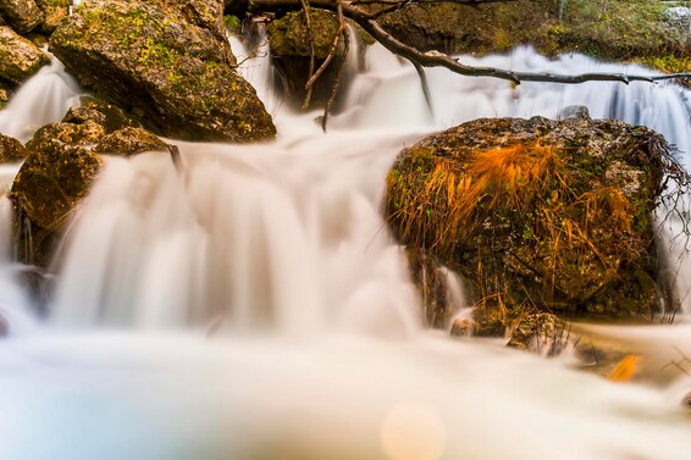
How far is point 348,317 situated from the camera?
11.9 feet

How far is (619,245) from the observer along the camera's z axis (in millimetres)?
3569

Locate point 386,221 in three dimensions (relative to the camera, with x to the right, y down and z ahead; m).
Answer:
(0.30, -0.06, 3.99)

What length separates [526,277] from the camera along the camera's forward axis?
11.8ft

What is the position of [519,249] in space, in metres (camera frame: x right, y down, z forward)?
(1.16, 0.13, 3.60)

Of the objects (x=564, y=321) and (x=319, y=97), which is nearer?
(x=564, y=321)

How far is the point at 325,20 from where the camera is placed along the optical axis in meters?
7.54

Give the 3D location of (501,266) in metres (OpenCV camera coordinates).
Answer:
(1.04, 0.25, 3.63)

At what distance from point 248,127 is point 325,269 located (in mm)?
2130

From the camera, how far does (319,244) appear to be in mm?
4028

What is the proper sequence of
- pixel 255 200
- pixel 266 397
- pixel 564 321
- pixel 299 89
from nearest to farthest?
pixel 266 397 → pixel 564 321 → pixel 255 200 → pixel 299 89

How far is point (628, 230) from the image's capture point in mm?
3603

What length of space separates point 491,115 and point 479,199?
4.05 m

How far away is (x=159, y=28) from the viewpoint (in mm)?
5271

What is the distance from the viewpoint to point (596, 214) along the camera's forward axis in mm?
3585

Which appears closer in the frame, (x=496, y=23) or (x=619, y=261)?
(x=619, y=261)

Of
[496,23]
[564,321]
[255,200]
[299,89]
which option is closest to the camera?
[564,321]

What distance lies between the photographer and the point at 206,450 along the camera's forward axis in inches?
87.7

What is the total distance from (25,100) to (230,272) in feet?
13.4

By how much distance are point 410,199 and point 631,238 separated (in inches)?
58.4

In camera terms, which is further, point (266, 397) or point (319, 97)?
point (319, 97)

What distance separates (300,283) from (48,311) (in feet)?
5.55

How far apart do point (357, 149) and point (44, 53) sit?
4233mm
